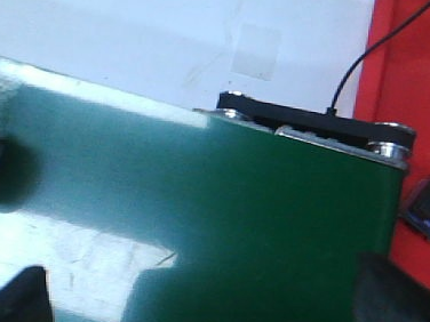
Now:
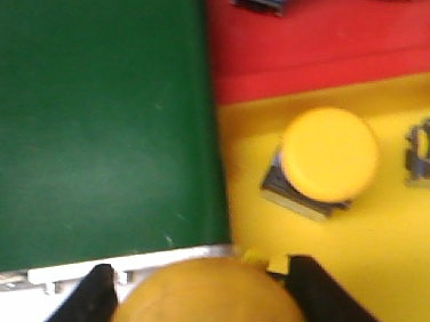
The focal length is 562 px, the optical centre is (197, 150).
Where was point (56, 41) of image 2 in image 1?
[279, 230]
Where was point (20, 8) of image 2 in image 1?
[262, 194]
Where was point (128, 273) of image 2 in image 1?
out of view
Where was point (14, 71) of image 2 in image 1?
[243, 240]
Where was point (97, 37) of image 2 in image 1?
[310, 239]
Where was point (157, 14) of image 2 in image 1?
[358, 240]
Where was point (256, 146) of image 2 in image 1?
out of view
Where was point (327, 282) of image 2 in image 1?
on the gripper
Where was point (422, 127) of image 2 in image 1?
out of view
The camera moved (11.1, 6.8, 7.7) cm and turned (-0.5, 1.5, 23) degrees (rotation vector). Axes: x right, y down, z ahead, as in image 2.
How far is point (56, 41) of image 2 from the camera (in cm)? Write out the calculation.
In image 1: (279, 230)
Lens distortion: small
With the camera's turn undone = (279, 230) rotated by (0.5, -1.5, -23) degrees = (288, 190)
Disparity in x = 288 - 56 = 232 px
Pixels from centre = 288 - 197 = 91 px
Depth = (focal length * move right - pixels from centre * move ahead) / disparity = (562 * 11.1 - 91 * 7.7) / 232 = (6238.2 - 700.7) / 232 = 5537.5 / 232 = 23.9 cm
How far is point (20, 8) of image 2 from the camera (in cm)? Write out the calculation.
In image 1: (262, 194)
Lens distortion: small
With the camera's turn undone = (262, 194) rotated by (0.5, -1.5, -23) degrees = (258, 163)
Disparity in x = 258 - 20 = 238 px
Pixels from centre = 258 - 197 = 61 px
Depth = (focal length * move right - pixels from centre * move ahead) / disparity = (562 * 11.1 - 61 * 7.7) / 238 = (6238.2 - 469.7) / 238 = 5768.5 / 238 = 24.2 cm
